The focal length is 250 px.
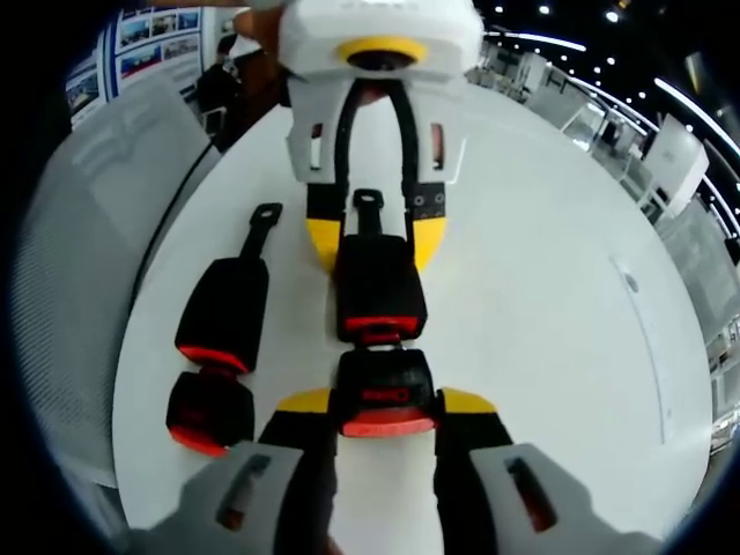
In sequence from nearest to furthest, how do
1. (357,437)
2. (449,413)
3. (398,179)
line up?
(449,413) < (357,437) < (398,179)

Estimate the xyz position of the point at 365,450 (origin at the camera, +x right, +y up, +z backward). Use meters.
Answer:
(-0.007, -0.094, -0.115)

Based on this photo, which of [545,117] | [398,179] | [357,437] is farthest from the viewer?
[545,117]

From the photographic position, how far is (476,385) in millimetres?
141

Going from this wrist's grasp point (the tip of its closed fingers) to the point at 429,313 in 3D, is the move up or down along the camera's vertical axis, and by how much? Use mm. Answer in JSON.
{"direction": "up", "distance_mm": 40}

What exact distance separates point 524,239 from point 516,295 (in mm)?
82

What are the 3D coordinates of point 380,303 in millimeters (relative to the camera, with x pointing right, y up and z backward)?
(2, -11, -136)

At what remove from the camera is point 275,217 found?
0.200m

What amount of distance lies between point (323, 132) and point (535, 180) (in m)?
0.375

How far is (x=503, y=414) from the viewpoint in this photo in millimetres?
130

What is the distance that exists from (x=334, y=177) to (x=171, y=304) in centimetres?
16.5

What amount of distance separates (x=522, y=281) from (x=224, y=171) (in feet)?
1.210

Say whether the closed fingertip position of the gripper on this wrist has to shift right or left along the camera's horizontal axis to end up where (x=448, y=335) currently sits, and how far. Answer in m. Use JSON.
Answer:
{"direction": "right", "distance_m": 0.044}

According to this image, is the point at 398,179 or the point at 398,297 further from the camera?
the point at 398,179

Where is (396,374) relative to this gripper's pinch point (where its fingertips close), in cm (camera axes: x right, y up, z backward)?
(0.5, 1.6, 0.9)

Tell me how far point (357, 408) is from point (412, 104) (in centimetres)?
15.4

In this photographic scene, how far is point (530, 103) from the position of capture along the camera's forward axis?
3.396 feet

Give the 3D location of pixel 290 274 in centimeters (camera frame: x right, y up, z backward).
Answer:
(-6.5, 0.7, -17.5)

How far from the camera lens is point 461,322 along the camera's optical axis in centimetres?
16.7

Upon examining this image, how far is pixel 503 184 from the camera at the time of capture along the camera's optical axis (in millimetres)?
291

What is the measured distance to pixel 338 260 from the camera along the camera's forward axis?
0.524ft

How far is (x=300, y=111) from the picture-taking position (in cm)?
10.1

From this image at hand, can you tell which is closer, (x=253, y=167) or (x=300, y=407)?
(x=300, y=407)

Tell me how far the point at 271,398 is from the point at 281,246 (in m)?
0.119

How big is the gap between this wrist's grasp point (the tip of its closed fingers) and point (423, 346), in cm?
4.4

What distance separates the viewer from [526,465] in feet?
0.149

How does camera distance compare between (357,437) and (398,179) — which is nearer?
(357,437)
